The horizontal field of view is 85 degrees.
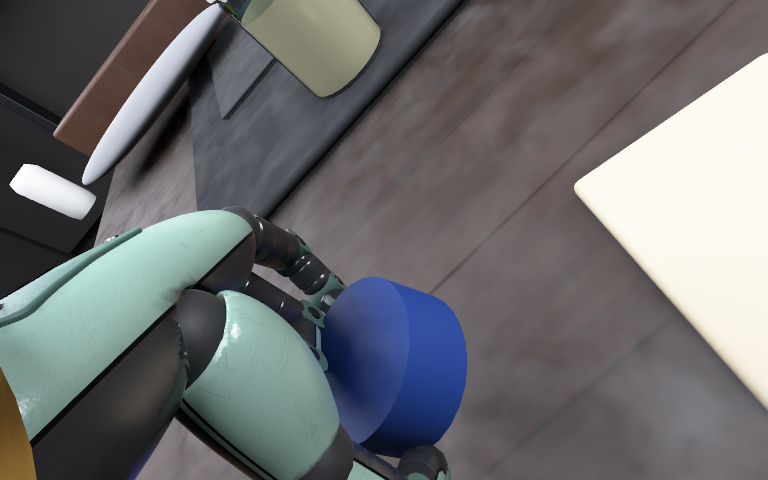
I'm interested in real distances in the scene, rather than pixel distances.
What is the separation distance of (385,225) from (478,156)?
3.02 inches

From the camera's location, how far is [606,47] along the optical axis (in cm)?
23.8

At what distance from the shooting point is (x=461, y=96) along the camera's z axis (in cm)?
30.3

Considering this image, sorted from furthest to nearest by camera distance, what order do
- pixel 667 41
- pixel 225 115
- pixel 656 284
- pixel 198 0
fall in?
pixel 198 0 → pixel 225 115 → pixel 667 41 → pixel 656 284

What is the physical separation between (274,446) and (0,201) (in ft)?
9.056

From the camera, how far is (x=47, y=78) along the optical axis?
74.25 inches

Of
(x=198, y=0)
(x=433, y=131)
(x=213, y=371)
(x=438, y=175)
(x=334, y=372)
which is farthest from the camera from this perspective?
(x=198, y=0)

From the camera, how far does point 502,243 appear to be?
221 millimetres

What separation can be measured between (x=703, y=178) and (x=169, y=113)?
1089mm

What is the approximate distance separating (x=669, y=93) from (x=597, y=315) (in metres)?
0.115

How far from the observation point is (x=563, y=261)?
7.66 inches

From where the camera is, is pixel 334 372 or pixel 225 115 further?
pixel 225 115

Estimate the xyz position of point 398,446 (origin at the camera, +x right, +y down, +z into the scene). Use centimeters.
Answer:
(0.4, 5.6, 11.4)

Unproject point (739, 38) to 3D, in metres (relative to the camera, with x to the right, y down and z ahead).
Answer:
(0.161, -0.092, 0.191)

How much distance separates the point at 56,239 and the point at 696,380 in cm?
284.9

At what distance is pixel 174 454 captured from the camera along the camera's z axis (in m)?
0.323

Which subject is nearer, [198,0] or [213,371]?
[213,371]

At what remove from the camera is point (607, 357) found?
0.540ft

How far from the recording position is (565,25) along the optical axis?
0.268 m

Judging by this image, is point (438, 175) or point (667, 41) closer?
point (667, 41)

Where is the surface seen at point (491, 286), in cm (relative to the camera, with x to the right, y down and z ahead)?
(5.5, 2.4, 21.3)

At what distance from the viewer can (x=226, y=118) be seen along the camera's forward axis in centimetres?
61.2

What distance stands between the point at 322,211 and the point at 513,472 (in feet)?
0.790
